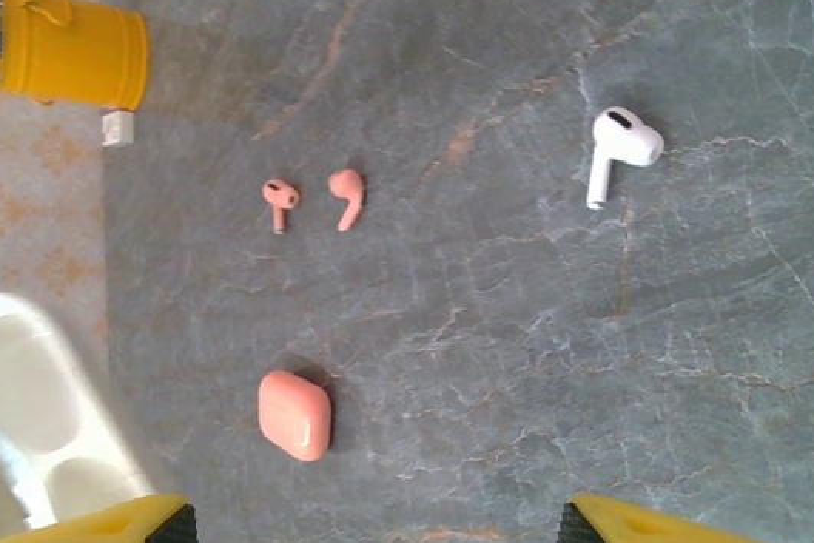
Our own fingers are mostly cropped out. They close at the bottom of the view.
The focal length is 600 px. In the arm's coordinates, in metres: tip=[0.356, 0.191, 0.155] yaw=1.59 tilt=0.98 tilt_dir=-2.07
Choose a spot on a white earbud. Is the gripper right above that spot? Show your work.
White earbud: at (623, 139)
Where the gripper would land: (743, 404)
Error right in the picture ≈ -0.030 m
Error up in the picture ≈ 0.082 m
Picture right, in the arm's axes = (cos(yaw), sin(yaw)) = (cos(1.59), sin(1.59)) = (-0.019, 1.000)
Picture up, in the arm's axes = (-sin(yaw), cos(yaw)) = (-1.000, -0.019)
Move = error right · picture right + error up · picture up = -0.030 · (-0.019, 1.000) + 0.082 · (-1.000, -0.019) = (-0.081, -0.032) m
Target = tip + move = (0.356, 0.191) + (-0.081, -0.032) = (0.275, 0.159) m
Length of the move = √((-0.081)² + (-0.032)²) = 0.087 m
Lined up (within 0.02 m)? 0.087 ≥ 0.02, so no
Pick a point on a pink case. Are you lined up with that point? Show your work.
Pink case: at (295, 408)
Where the gripper would land: (743, 404)
Error right in the picture ≈ -0.223 m
Error up in the picture ≈ -0.035 m
Picture right, in the arm's axes = (cos(yaw), sin(yaw)) = (cos(1.59), sin(1.59)) = (-0.019, 1.000)
Picture up, in the arm's axes = (-sin(yaw), cos(yaw)) = (-1.000, -0.019)
Move = error right · picture right + error up · picture up = -0.223 · (-0.019, 1.000) + (-0.035) · (-1.000, -0.019) = (0.039, -0.222) m
Target = tip + move = (0.356, 0.191) + (0.039, -0.222) = (0.395, -0.031) m
Length of the move = √(0.039² + (-0.222)²) = 0.225 m
Lined up (within 0.02 m)? 0.225 ≥ 0.02, so no
